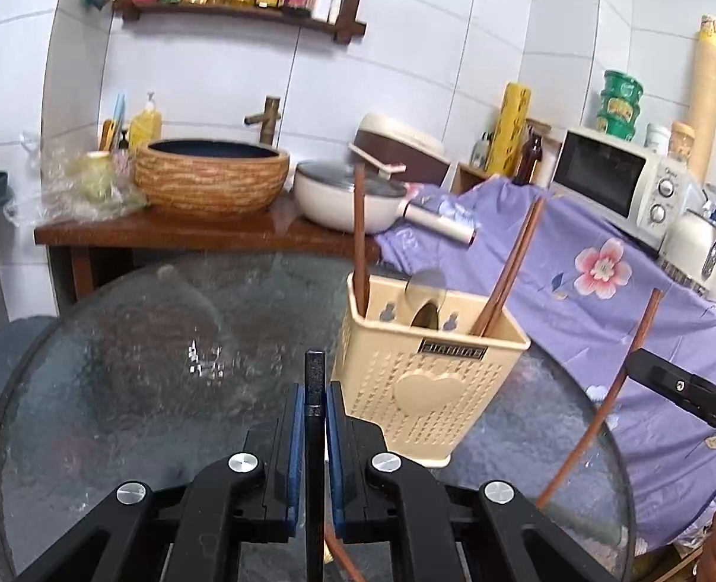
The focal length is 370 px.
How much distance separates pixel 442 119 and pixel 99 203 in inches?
45.49

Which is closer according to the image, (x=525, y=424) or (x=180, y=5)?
(x=525, y=424)

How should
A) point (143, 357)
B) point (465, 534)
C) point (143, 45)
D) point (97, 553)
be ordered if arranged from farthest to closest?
1. point (143, 45)
2. point (143, 357)
3. point (465, 534)
4. point (97, 553)

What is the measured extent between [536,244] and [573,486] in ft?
2.47

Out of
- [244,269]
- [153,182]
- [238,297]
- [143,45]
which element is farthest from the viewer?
[143,45]

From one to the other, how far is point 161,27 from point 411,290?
110.4 cm

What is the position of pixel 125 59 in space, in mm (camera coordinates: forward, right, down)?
(764, -672, -713)

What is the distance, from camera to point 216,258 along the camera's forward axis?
61.5 centimetres

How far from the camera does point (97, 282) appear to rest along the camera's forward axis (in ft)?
2.23

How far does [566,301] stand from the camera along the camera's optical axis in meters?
0.80

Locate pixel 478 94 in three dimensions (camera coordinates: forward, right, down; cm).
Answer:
(121.8, 48.7, -75.9)

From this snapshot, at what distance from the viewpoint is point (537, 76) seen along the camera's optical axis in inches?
44.59

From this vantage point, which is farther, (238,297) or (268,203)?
(268,203)

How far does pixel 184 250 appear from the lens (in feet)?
2.28

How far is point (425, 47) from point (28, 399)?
1398 mm

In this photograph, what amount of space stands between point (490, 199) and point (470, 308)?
92.5cm

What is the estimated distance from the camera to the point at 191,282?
20.64 inches

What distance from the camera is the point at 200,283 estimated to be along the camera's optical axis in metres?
0.53

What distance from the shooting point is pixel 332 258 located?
2.414 feet

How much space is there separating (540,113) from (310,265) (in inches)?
44.06

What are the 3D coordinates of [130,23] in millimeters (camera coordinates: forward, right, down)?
(709, -648, -820)

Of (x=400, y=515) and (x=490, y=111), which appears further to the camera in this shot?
(x=490, y=111)

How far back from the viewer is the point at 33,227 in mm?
539
